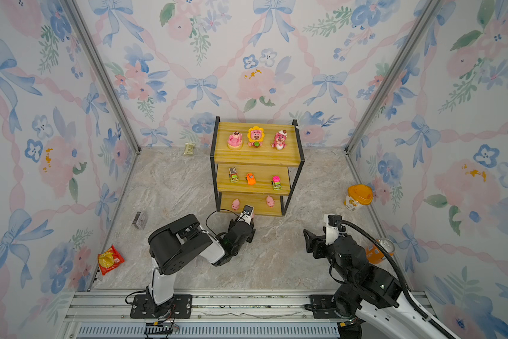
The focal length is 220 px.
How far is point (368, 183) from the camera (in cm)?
110.7
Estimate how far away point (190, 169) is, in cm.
114.0
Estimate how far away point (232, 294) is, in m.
0.792
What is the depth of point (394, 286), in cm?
53.6
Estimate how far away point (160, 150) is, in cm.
121.9
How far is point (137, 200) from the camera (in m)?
1.022
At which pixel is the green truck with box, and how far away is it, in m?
(232, 172), 0.855 m
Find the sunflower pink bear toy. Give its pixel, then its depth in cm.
(255, 135), 72.1 cm
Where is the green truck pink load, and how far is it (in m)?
(276, 182), 0.837 m
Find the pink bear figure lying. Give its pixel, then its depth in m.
(279, 140), 0.716 m
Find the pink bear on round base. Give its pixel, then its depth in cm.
(235, 141), 72.8 cm
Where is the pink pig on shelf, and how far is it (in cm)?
(270, 202), 97.6 cm
